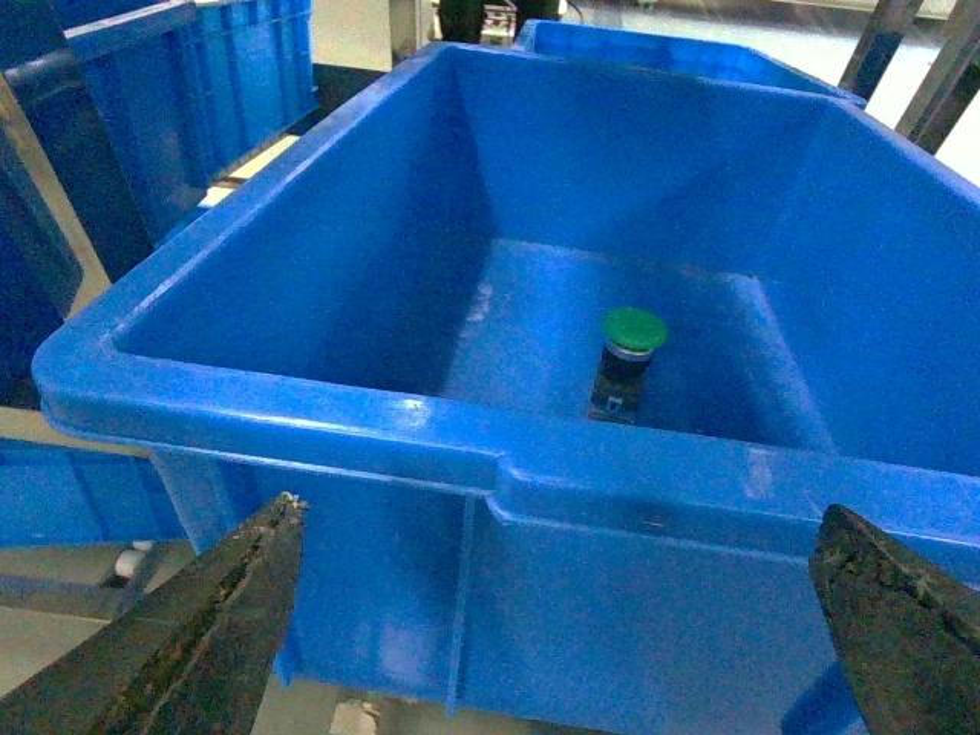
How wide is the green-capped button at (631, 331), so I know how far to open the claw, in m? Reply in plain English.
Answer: Side to side, the width of the green-capped button at (631, 331) is about 0.038 m.
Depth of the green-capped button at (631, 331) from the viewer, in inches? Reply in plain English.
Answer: The range from the camera to the green-capped button at (631, 331) is 14.1 in.
